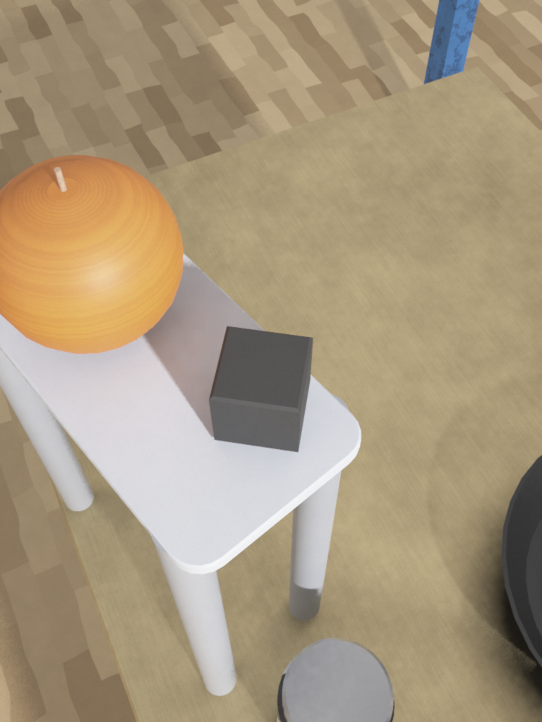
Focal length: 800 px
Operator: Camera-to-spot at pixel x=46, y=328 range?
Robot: About 312 mm.
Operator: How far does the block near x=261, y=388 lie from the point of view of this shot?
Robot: About 305 mm.
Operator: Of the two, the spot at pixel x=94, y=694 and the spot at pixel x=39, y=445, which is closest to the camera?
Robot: The spot at pixel x=39, y=445.
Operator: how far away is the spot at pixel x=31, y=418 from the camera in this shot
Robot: About 489 mm.
